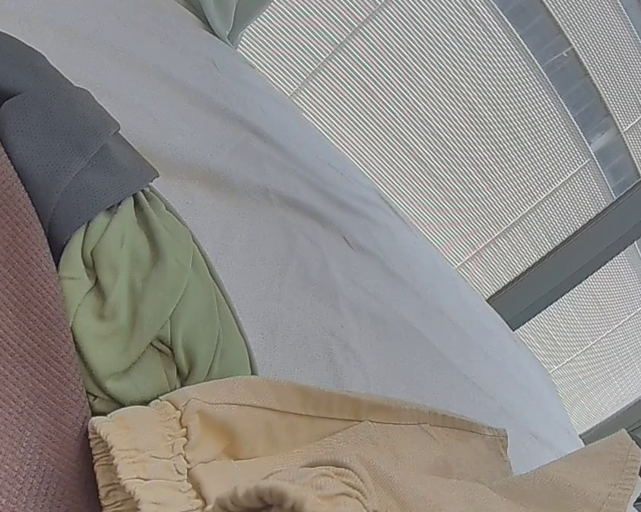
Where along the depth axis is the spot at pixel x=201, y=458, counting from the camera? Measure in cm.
13.0 cm.
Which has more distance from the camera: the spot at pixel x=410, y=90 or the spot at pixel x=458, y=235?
The spot at pixel x=458, y=235.
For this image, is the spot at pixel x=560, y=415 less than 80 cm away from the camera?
No.
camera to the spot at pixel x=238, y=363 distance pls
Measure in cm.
18.3 cm.
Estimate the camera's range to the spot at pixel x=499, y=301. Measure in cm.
141.4 cm.
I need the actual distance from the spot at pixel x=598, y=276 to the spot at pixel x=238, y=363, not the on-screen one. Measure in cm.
158.5 cm.
